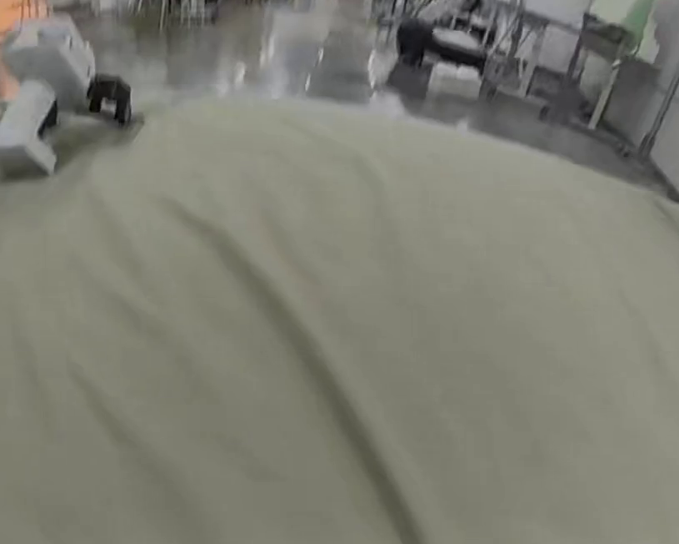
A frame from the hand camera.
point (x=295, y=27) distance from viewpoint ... 4.640 meters
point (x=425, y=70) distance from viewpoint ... 3.564 meters
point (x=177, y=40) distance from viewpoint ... 3.929 meters
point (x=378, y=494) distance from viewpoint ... 0.212 meters
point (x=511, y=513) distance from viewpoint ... 0.214 meters
